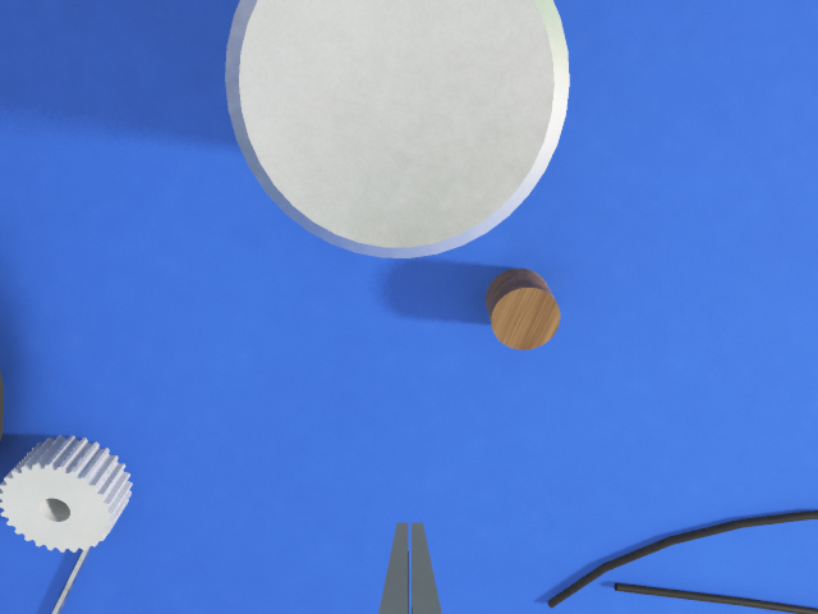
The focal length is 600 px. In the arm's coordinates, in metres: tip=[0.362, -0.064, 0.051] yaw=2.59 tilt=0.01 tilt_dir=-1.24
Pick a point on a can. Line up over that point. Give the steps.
Can: pixel (398, 114)
Where the gripper would land: (411, 326)
Gap right in the image ≈ -0.002 m
Gap up in the image ≈ 0.104 m
Image right, in the arm's axes = (cos(yaw), sin(yaw)) = (cos(2.59), sin(2.59)) = (-0.852, 0.524)
Image up, in the arm's axes = (-sin(yaw), cos(yaw)) = (-0.524, -0.852)
Move = gap right * image right + gap up * image up = -0.002 * (-0.852, 0.524) + 0.104 * (-0.524, -0.852) = (-0.053, -0.090) m
Target = tip + move = (0.362, -0.064) + (-0.053, -0.090) = (0.309, -0.154) m
Distance to move = sqrt((-0.053)^2 + (-0.090)^2) = 0.104 m
Already lined up (within 0.02 m)? 0.104 >= 0.02, so no
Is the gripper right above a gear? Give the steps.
Gear: pixel (72, 482)
Where the gripper would land: (411, 326)
Gap right in the image ≈ -0.157 m
Gap up in the image ≈ -0.069 m
Image right, in the arm's axes = (cos(yaw), sin(yaw)) = (cos(2.59), sin(2.59)) = (-0.852, 0.524)
Image up, in the arm's axes = (-sin(yaw), cos(yaw)) = (-0.524, -0.852)
Move = gap right * image right + gap up * image up = -0.157 * (-0.852, 0.524) + (-0.069) * (-0.524, -0.852) = (0.170, -0.023) m
Target = tip + move = (0.362, -0.064) + (0.170, -0.023) = (0.532, -0.087) m
Distance to move = sqrt(0.170^2 + (-0.023)^2) = 0.172 m
Lined up (within 0.02 m)? 0.172 >= 0.02, so no
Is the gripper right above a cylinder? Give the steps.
Cylinder: pixel (522, 310)
Where the gripper would land: (411, 326)
Gap right in the image ≈ 0.044 m
Gap up in the image ≈ 0.018 m
Image right, in the arm's axes = (cos(yaw), sin(yaw)) = (cos(2.59), sin(2.59)) = (-0.852, 0.524)
Image up, in the arm's axes = (-sin(yaw), cos(yaw)) = (-0.524, -0.852)
Move = gap right * image right + gap up * image up = 0.044 * (-0.852, 0.524) + 0.018 * (-0.524, -0.852) = (-0.047, 0.008) m
Target = tip + move = (0.362, -0.064) + (-0.047, 0.008) = (0.315, -0.056) m
Distance to move = sqrt((-0.047)^2 + 0.008^2) = 0.048 m
Lined up (within 0.02 m)? 0.048 >= 0.02, so no
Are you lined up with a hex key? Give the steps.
Hex key: pixel (70, 580)
Where the gripper would land: (411, 326)
Gap right in the image ≈ -0.187 m
Gap up in the image ≈ -0.152 m
Image right, in the arm's axes = (cos(yaw), sin(yaw)) = (cos(2.59), sin(2.59)) = (-0.852, 0.524)
Image up, in the arm's axes = (-sin(yaw), cos(yaw)) = (-0.524, -0.852)
Move = gap right * image right + gap up * image up = -0.187 * (-0.852, 0.524) + (-0.152) * (-0.524, -0.852) = (0.239, 0.032) m
Target = tip + move = (0.362, -0.064) + (0.239, 0.032) = (0.601, -0.032) m
Distance to move = sqrt(0.239^2 + 0.032^2) = 0.241 m
Lined up (within 0.02 m)? 0.241 >= 0.02, so no
